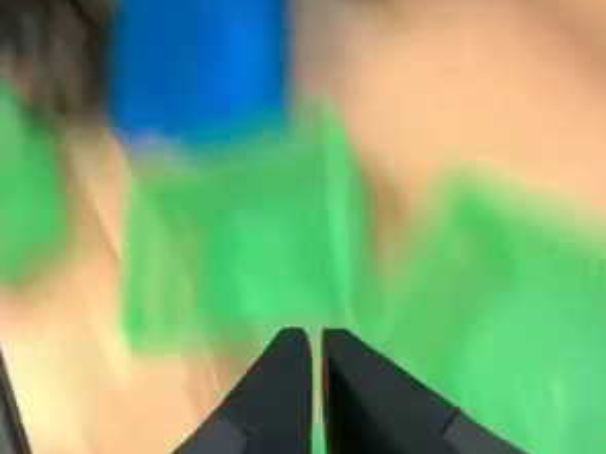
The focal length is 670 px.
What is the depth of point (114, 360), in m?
0.48
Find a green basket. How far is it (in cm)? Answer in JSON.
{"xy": [553, 325], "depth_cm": 30.6}
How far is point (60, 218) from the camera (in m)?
0.54
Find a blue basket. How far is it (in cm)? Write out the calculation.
Position in the image: (202, 27)
Edges: (116, 24), (288, 24)
Apparent size = 288 - 116 = 172 px
Real size: about 12.3 cm
Depth = focal length * real size / apparent size = 670 * 12.3 / 172 = 47.9 cm
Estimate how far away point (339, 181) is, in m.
0.37
